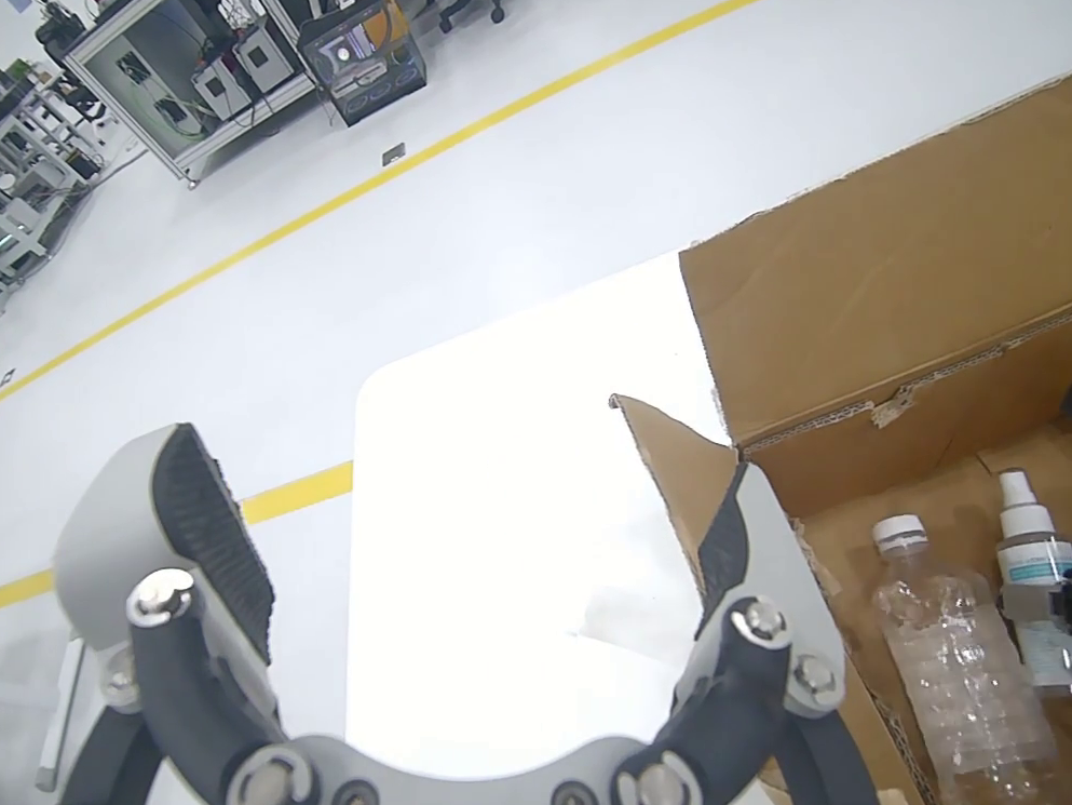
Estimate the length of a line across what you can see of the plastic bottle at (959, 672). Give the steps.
Physical size ≈ 6.8 cm
Opposite edges: (904, 692), (1016, 652)
Size in the image = √((1016 − 904)² + (692 − 652)²) = 119 px
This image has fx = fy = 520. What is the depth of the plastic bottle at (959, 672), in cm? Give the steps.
Depth = focal length × physical size ÷ size in the image = 520 × 6.8 ÷ 119 = 29.7 cm
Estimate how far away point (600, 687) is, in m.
0.412
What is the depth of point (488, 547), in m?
0.512
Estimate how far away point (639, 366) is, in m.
0.535
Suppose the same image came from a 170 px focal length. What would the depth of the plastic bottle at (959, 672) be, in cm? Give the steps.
Depth = focal length × physical size ÷ size in the image = 170 × 6.8 ÷ 119 = 9.7 cm
